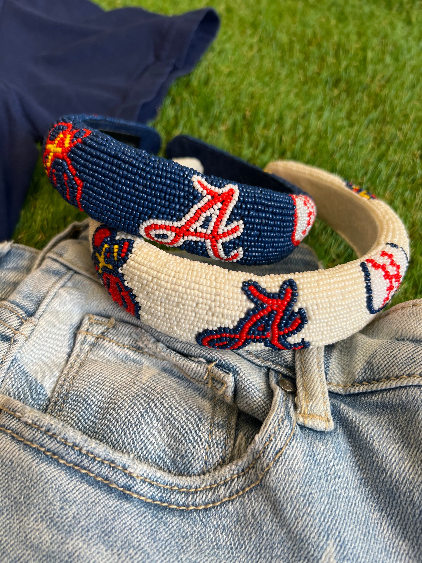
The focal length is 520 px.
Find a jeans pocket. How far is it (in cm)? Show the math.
Location: (145, 400)
Edge pixels: (69, 359), (231, 445)
Size in pixels = sqrt((231 - 69)^2 + (445 - 359)^2) = 183 px
Actual size: about 8.1 cm
Distance from the camera = focal length * actual size / size in pixels = 520 * 8.1 / 183 = 23.0 cm
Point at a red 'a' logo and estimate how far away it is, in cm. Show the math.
Location: (201, 222)
Edge pixels: (143, 236), (241, 220)
Size in pixels = sqrt((241 - 143)^2 + (236 - 220)^2) = 99 px
Actual size: about 4.4 cm
Distance from the camera = focal length * actual size / size in pixels = 520 * 4.4 / 99 = 23.1 cm
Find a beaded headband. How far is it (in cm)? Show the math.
Location: (264, 296)
Edge pixels: (114, 298), (406, 260)
Size in pixels = sqrt((406 - 114)^2 + (298 - 260)^2) = 294 px
Actual size: about 12.7 cm
Distance from the camera = focal length * actual size / size in pixels = 520 * 12.7 / 294 = 22.5 cm
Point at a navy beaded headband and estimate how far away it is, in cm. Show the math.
Location: (176, 192)
Edge pixels: (43, 149), (306, 232)
Size in pixels = sqrt((306 - 43)^2 + (232 - 149)^2) = 276 px
Actual size: about 12.4 cm
Distance from the camera = focal length * actual size / size in pixels = 520 * 12.4 / 276 = 23.4 cm
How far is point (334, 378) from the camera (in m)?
0.240
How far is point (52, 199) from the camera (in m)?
0.319
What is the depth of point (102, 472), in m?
0.205
